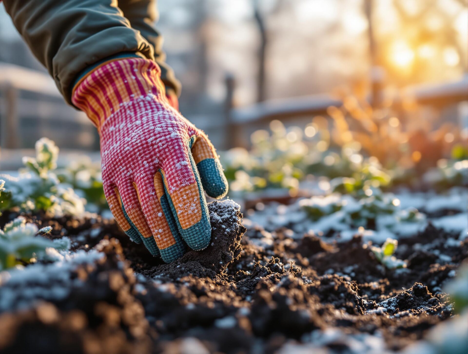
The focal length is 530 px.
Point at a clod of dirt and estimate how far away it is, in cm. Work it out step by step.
Position in the image: (214, 250)
Edge pixels: (171, 278), (241, 216)
Apparent size = sqrt((241 - 171)^2 + (278 - 216)^2) = 94 px
Physical size: about 9.1 cm
Depth = focal length * physical size / apparent size = 530 * 9.1 / 94 = 51.3 cm
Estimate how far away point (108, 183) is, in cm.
56.6
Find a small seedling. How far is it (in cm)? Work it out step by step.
Position in the image: (388, 254)
Edge pixels: (375, 246), (399, 267)
Apparent size = sqrt((399 - 375)^2 + (267 - 246)^2) = 32 px
Physical size: about 3.8 cm
Depth = focal length * physical size / apparent size = 530 * 3.8 / 32 = 62.9 cm
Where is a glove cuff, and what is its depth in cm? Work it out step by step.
Position in the image: (117, 88)
Edge pixels: (73, 104), (160, 72)
Apparent size = sqrt((160 - 73)^2 + (104 - 72)^2) = 93 px
Physical size: about 10.2 cm
Depth = focal length * physical size / apparent size = 530 * 10.2 / 93 = 58.1 cm
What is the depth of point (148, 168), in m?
0.54
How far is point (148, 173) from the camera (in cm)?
53.5
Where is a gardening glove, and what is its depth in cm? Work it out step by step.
Position in the image: (151, 157)
Edge pixels: (110, 62), (193, 249)
Apparent size = sqrt((193 - 110)^2 + (249 - 62)^2) = 205 px
Physical size: about 21.2 cm
Depth = focal length * physical size / apparent size = 530 * 21.2 / 205 = 54.8 cm
